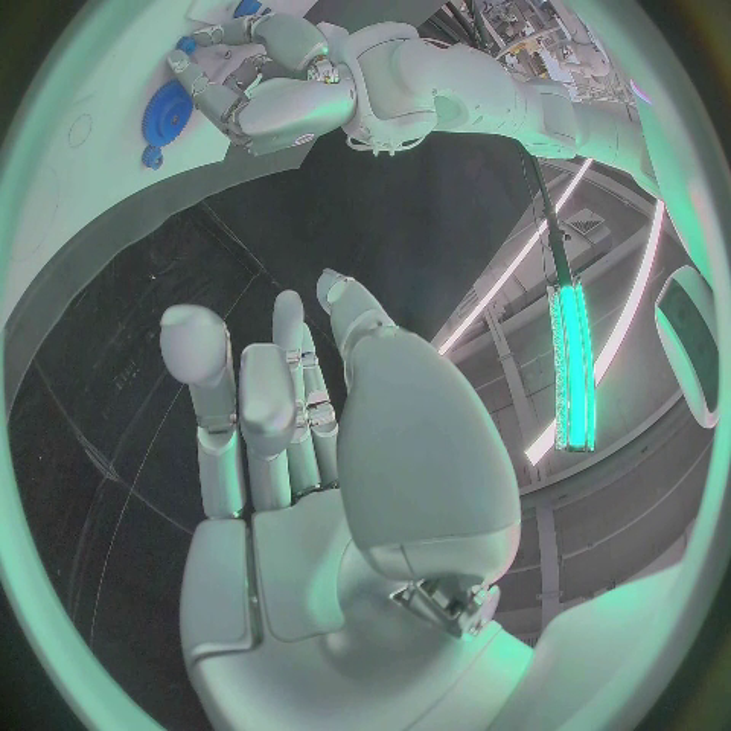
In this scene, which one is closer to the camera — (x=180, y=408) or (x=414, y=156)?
(x=180, y=408)

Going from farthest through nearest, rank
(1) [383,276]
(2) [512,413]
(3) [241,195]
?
(2) [512,413] > (1) [383,276] > (3) [241,195]

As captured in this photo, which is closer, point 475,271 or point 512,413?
point 475,271

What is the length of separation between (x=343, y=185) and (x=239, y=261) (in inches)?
19.32

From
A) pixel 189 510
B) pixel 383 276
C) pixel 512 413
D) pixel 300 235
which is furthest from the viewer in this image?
pixel 512 413

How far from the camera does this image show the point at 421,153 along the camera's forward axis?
2.169 ft

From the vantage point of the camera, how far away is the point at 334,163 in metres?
0.63

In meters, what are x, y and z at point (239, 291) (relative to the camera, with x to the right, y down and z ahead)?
(-0.479, -0.238, 0.729)

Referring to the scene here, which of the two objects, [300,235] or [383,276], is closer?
[300,235]

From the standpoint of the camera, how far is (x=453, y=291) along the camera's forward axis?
113.0 centimetres

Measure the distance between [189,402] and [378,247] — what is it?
2.983 feet

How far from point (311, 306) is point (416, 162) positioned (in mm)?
722

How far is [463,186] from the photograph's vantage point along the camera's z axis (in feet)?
2.56

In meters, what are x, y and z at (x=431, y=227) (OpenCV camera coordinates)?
(0.353, -0.534, 0.876)

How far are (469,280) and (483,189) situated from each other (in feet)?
1.45

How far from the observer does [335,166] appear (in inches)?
25.14

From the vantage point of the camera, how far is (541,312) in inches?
79.35

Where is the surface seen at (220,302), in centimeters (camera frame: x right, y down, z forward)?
(-52.4, -19.1, 66.2)

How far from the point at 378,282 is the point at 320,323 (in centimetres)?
33.7

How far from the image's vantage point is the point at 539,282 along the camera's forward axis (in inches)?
87.79

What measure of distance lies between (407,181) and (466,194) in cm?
34.3

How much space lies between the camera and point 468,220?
0.89 metres

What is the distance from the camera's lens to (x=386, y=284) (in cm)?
101.2
